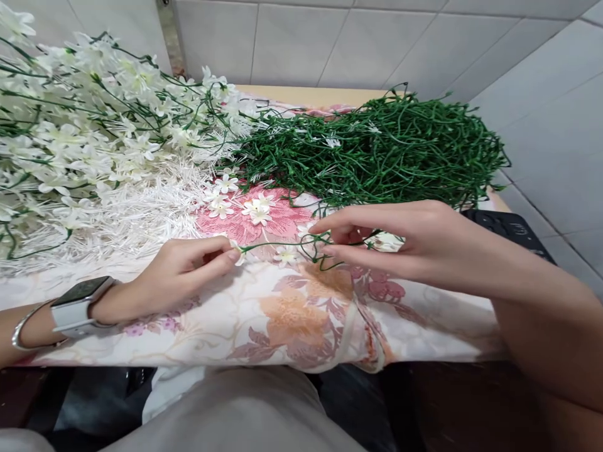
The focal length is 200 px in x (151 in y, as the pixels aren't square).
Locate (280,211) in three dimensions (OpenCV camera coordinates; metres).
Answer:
(-0.029, -0.026, 0.263)

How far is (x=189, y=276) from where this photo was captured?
13.0 cm

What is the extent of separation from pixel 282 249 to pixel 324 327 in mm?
105

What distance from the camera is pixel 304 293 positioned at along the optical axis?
0.22 metres

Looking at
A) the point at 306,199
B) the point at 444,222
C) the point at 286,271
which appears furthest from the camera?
the point at 306,199

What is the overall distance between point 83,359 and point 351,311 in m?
0.26

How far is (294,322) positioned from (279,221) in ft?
0.47

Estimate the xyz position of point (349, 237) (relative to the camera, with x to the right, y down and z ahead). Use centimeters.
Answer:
(3.7, 1.3, 19.2)

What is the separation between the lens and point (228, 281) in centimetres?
19.6

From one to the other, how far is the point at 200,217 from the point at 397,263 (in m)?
0.20

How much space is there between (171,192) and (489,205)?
440 mm

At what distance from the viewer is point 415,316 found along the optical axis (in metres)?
0.25

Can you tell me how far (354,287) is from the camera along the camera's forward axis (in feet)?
0.78

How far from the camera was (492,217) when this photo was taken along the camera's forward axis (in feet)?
1.15

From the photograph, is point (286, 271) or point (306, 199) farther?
point (306, 199)

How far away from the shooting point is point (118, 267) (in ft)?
0.53

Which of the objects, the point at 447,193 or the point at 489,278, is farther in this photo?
the point at 447,193

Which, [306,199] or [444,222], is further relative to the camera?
[306,199]

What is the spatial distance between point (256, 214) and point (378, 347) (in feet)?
0.69

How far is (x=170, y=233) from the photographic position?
19.5cm

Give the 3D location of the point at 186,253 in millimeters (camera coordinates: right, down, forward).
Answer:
(-87, 28, 133)

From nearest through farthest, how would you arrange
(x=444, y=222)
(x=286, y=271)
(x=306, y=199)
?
(x=444, y=222) < (x=286, y=271) < (x=306, y=199)

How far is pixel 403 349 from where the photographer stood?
22.7 cm
